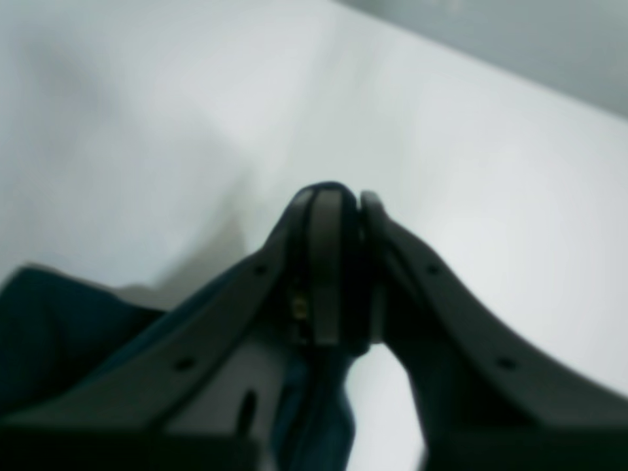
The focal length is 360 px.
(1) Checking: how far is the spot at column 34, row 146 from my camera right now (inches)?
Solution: 9.8in
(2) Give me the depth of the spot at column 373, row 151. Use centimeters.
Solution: 28.6cm
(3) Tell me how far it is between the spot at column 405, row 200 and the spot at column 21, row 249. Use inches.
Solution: 9.9in
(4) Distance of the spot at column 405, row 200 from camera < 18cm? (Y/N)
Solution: N
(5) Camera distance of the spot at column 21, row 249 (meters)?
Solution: 0.227m
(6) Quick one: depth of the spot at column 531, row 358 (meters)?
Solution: 0.055m
